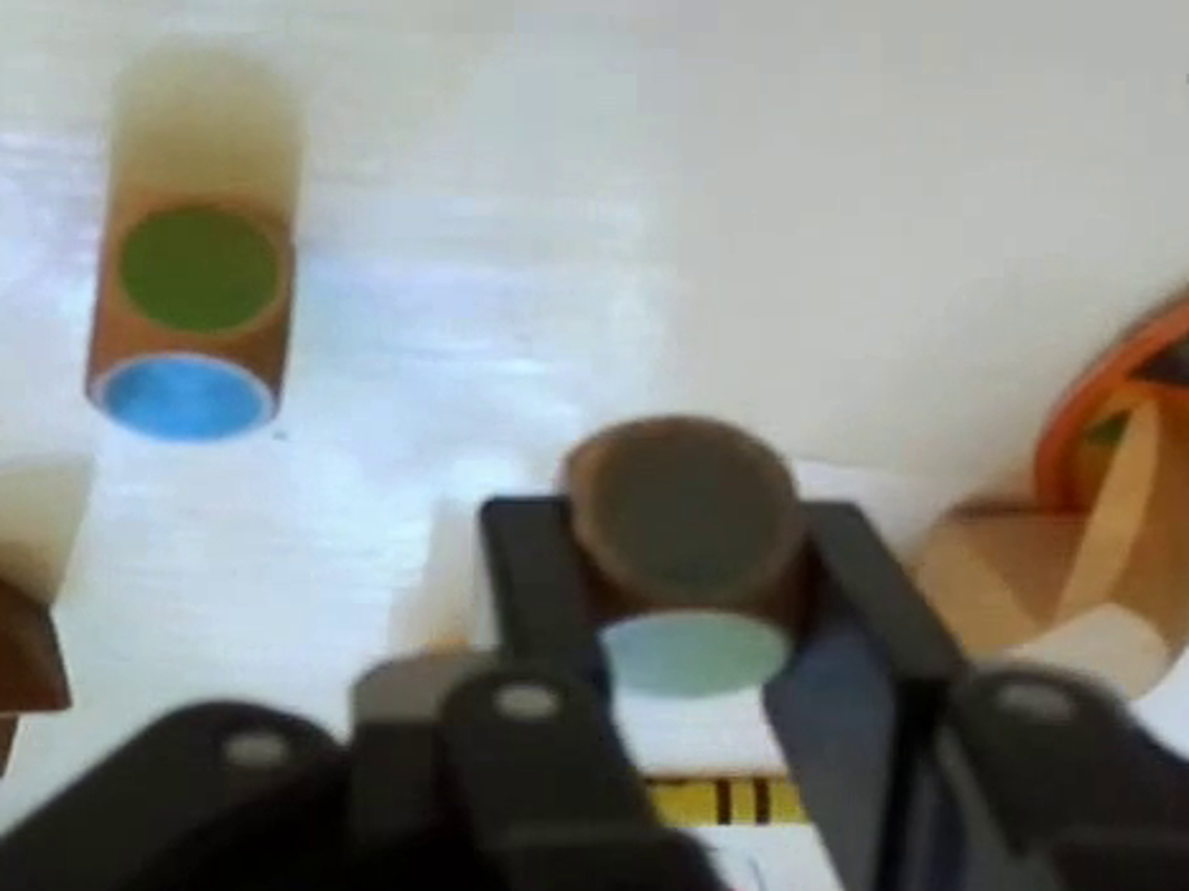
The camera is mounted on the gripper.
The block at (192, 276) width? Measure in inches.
About 0.8 in, judging by the image.

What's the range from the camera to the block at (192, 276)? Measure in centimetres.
18.5 cm, roughly.

